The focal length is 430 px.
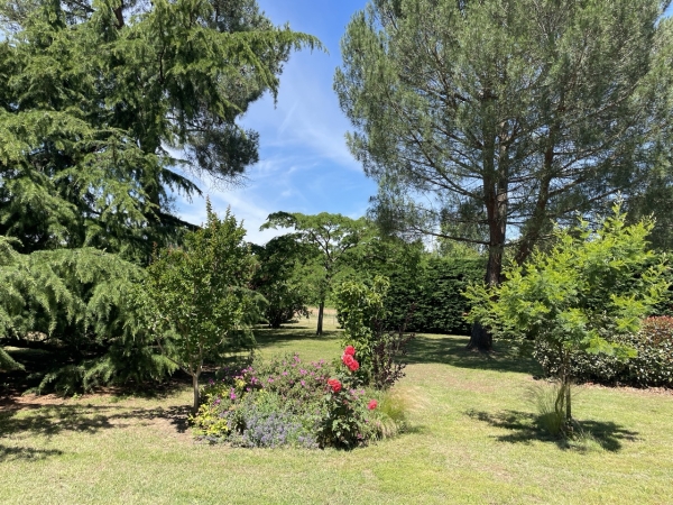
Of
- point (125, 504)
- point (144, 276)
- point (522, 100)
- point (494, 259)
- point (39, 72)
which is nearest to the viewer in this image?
point (125, 504)

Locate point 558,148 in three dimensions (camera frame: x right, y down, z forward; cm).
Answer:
(507, -238, 993)

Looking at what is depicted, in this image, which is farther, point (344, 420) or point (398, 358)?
point (398, 358)

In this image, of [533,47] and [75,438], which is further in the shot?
[533,47]

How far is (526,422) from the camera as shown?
18.4 ft

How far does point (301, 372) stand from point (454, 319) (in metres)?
13.0

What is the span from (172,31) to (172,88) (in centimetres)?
101

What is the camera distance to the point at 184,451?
443cm

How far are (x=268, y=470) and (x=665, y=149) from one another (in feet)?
32.0

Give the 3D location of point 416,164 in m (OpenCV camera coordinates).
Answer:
(2.01, -2.21, 10.88)

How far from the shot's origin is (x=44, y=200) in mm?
6258

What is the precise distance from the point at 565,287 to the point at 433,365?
628 cm

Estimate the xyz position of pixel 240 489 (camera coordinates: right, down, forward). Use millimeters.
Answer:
(-769, 1903, 3479)

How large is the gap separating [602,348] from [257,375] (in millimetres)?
4058

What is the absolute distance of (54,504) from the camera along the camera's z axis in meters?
3.18

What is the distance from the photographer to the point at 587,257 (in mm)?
4375

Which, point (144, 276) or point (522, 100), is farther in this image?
point (522, 100)

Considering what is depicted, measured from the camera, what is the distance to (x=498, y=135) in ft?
32.2

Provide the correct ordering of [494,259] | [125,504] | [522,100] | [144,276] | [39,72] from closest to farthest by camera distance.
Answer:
[125,504] → [144,276] → [39,72] → [522,100] → [494,259]

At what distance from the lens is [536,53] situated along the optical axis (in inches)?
366

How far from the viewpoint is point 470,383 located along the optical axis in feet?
27.1

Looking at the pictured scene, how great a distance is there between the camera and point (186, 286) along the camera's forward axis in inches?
201

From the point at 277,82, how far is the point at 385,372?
6457 millimetres
